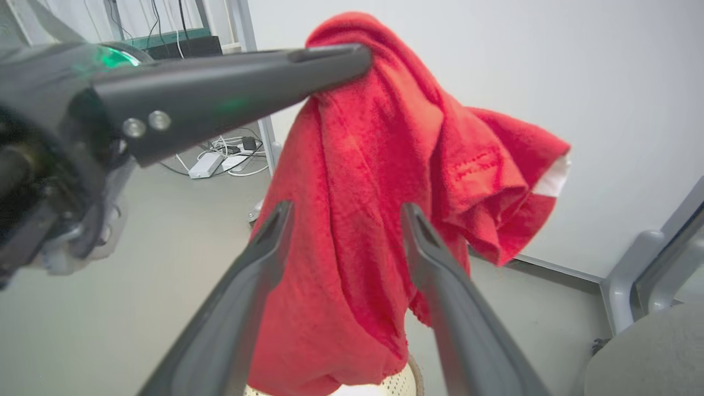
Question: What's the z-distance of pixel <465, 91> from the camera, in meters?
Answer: Estimated at 0.537 meters.

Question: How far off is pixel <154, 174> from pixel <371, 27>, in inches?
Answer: Roughly 57.4 inches in a straight line.

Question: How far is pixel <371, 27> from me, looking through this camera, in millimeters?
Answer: 95 millimeters from the camera.

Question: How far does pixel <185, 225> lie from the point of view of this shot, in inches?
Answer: Close to 36.7 inches.

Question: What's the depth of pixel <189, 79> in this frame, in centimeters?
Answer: The camera is 6.7 centimeters from pixel <189, 79>.

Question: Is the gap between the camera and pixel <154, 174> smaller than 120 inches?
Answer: yes

